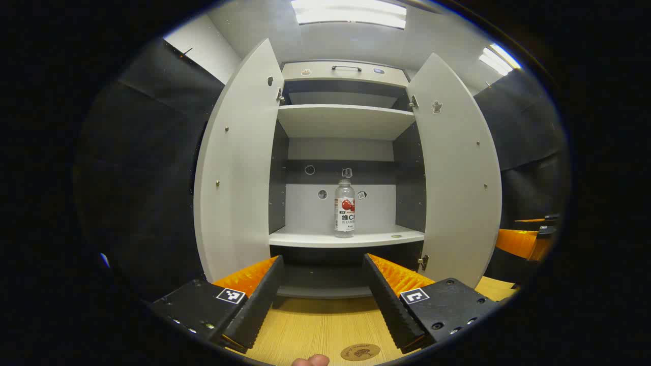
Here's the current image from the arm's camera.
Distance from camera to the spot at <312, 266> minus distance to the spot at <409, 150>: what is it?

The front-to-back separation from the spot at <409, 150> back to the spot at <312, 266> is 0.089 meters.

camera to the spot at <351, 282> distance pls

The distance between the lens and the spot at <351, 282> is 0.465 meters.

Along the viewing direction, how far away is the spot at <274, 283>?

The spot at <274, 283> is at a depth of 0.117 meters.

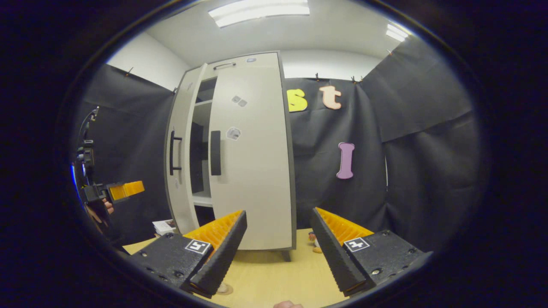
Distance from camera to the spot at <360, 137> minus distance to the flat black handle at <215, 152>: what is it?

The front-to-back separation from the flat black handle at <215, 152> back to the spot at <360, 137> is 0.477 meters.

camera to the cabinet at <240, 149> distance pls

The distance between the lens and the cabinet at <240, 149> is 0.439 meters.

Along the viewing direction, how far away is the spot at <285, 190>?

The spot at <285, 190> is at a depth of 0.429 meters.

